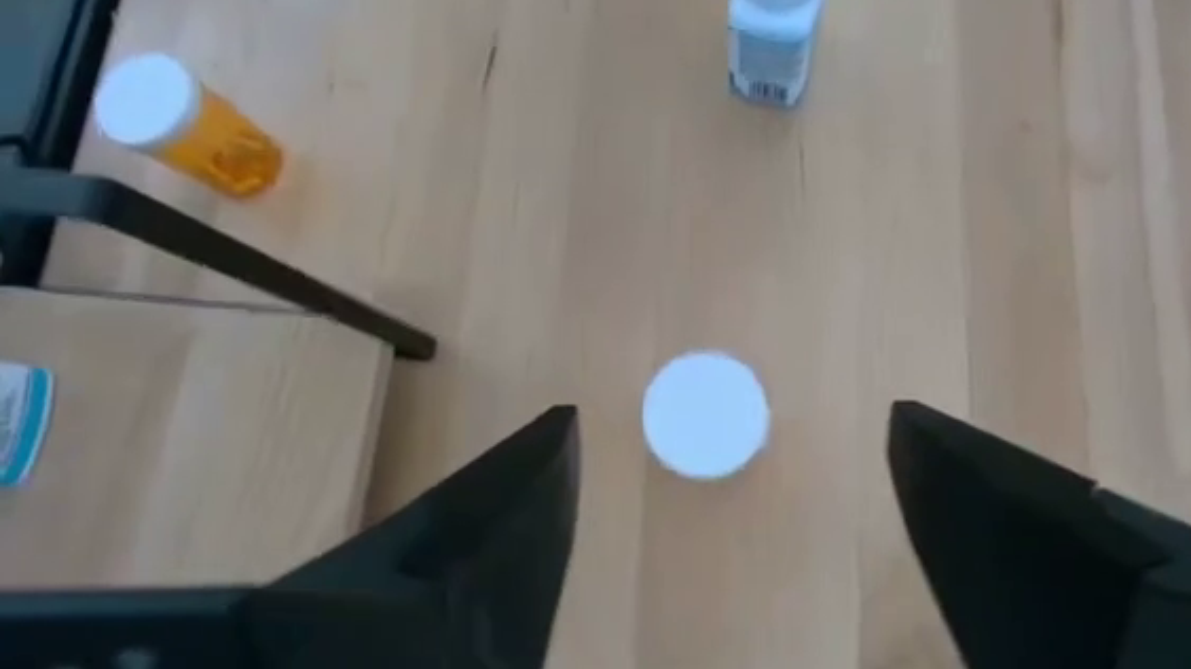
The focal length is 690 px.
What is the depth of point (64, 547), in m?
0.275
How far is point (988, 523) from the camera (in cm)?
7.9
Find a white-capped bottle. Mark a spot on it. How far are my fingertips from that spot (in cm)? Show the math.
Where the fingertips would meet: pixel (743, 443), depth ≈ 10.9 cm
White-capped bottle: pixel (705, 411), depth ≈ 24.2 cm
Forward = object depth − fingertip depth = 24.2 − 10.9 = 13.3 cm
Right of the fingertips ≈ -0.1 cm
Down from the fingertips ≈ 1.2 cm
Total distance = √(forward² + right² + down²) = √(13.3² + (-0.1)² + 1.2²) = 13.4 cm
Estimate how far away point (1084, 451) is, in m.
0.288
